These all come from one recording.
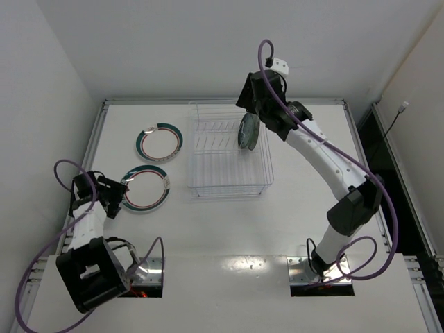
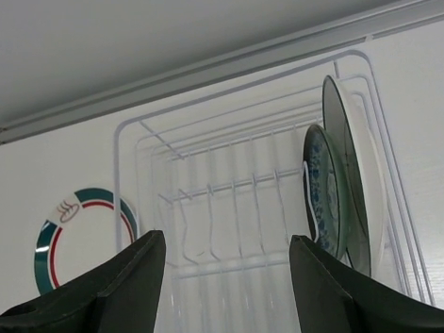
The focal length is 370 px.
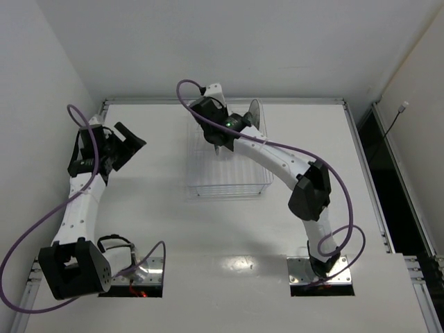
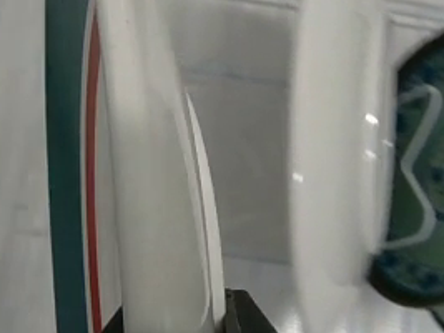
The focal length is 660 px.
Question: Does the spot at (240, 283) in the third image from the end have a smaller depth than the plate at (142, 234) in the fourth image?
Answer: nope

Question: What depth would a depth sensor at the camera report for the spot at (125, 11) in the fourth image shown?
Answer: 4.1 in

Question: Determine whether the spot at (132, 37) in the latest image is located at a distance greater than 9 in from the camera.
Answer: nope

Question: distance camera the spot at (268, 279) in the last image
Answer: 15.9 in

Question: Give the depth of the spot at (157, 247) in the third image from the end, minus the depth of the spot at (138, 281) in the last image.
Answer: 1.8 in

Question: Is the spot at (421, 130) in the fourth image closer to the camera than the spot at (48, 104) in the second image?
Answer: yep

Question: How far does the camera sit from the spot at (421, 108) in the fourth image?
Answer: 14.6 in

